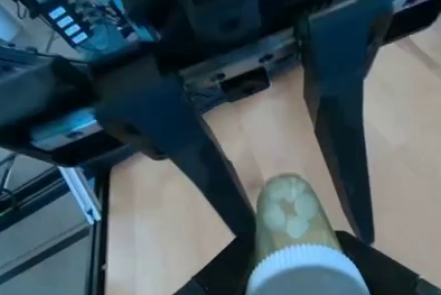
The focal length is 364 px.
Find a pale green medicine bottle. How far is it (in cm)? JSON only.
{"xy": [289, 223], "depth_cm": 9.4}
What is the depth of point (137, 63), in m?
0.13
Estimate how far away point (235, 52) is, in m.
0.14
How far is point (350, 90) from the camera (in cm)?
12.9
